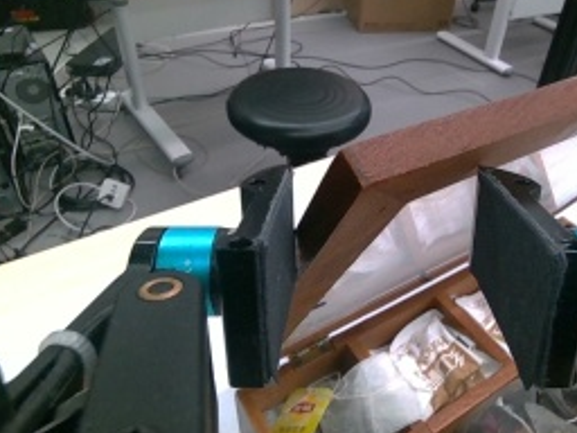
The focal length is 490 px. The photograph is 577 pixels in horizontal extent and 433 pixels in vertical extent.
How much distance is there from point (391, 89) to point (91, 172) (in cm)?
124.0

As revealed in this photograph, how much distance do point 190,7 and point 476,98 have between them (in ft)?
3.99

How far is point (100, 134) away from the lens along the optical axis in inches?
70.64

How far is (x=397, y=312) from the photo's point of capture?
0.28m

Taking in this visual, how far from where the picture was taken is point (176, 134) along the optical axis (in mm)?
1805

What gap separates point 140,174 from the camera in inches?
63.67

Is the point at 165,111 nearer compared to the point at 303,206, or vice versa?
the point at 303,206

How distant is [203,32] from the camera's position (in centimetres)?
251.0

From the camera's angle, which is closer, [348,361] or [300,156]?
[348,361]

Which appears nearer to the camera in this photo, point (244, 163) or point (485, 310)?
point (485, 310)

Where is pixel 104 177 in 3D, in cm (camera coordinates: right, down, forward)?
(-55.3, -12.2, 155.6)

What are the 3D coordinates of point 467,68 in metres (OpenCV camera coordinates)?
(0.865, -0.713, 2.261)

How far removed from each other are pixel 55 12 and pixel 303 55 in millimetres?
1210

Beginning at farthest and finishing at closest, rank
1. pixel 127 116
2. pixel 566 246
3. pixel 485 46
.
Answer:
pixel 485 46, pixel 127 116, pixel 566 246

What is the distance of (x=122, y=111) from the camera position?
191.0 cm

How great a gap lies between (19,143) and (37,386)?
1531mm

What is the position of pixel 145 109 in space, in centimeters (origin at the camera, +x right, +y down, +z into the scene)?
(-49.6, -37.7, 177.1)

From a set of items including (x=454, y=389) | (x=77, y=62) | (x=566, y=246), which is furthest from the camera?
(x=77, y=62)

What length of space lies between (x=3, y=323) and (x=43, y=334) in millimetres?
32

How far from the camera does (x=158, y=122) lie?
171.1 centimetres

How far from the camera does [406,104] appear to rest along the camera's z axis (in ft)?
6.50

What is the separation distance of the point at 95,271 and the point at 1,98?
48.34 inches

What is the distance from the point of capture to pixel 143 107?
1775 mm
